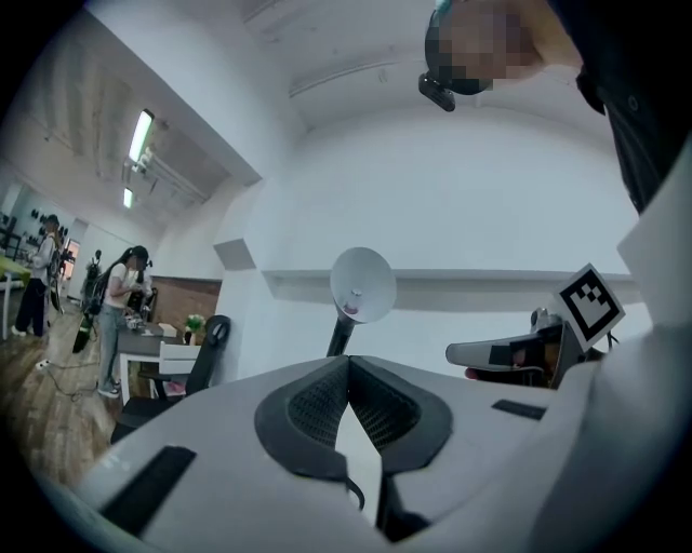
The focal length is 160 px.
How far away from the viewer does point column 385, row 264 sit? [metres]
~0.344 m.
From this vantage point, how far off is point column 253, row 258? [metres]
~0.887 m.
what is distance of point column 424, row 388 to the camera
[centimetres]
~6.3 cm.
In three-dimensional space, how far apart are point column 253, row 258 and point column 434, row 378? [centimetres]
~102.9 cm.
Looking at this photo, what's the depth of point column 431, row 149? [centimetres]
~78.4 cm.
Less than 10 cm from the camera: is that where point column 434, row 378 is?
Yes.
